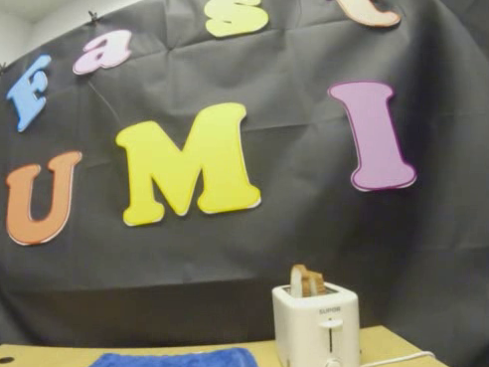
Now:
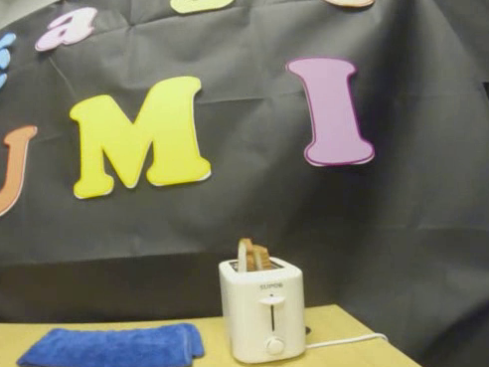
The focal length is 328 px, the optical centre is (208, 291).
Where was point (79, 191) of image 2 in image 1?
[128, 218]
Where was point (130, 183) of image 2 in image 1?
[181, 211]
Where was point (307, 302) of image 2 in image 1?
[361, 324]
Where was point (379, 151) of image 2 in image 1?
[420, 174]
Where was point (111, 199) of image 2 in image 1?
[162, 226]
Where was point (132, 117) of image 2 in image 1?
[180, 145]
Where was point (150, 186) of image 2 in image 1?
[201, 213]
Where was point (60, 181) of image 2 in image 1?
[108, 208]
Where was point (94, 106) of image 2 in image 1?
[141, 133]
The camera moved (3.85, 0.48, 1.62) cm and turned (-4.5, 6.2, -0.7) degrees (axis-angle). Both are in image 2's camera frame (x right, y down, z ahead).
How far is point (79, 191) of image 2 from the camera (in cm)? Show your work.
In image 1: (128, 218)
Lens distortion: too large to triangulate
Depth by eye ≈ 70.9 cm
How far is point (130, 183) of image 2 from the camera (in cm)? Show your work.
In image 1: (181, 211)
Lens distortion: too large to triangulate
Depth by eye ≈ 68.2 cm
